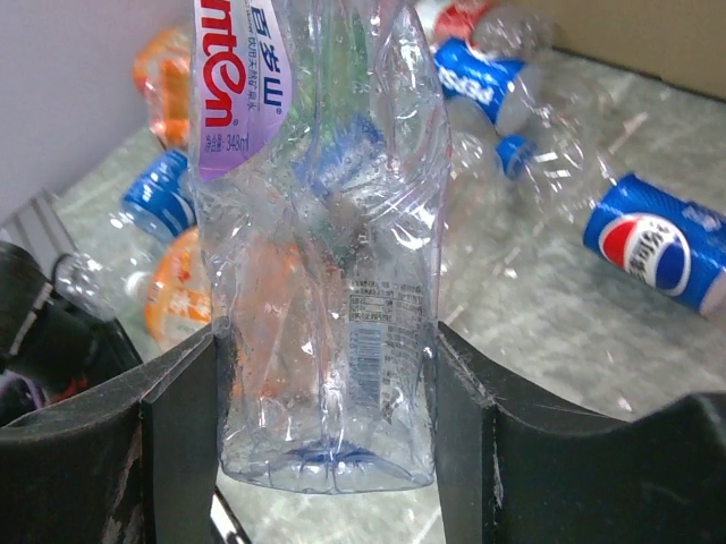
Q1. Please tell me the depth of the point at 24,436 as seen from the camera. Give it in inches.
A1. 2.3

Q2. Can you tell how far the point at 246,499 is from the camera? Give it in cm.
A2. 33.3

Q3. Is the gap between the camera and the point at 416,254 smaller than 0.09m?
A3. no

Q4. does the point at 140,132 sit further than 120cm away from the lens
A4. no

